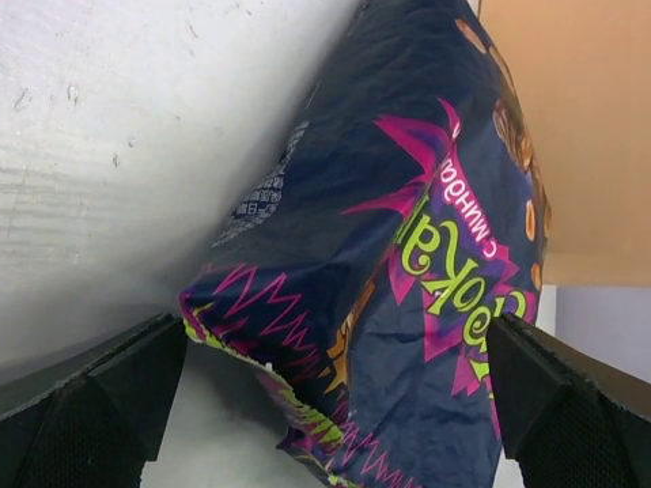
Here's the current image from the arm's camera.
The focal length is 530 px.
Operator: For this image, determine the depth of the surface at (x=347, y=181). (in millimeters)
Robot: 158mm.
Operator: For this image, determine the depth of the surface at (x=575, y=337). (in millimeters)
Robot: 770mm.
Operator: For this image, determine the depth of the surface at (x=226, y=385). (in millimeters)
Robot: 174mm.
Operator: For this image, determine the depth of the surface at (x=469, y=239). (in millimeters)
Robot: 200mm.
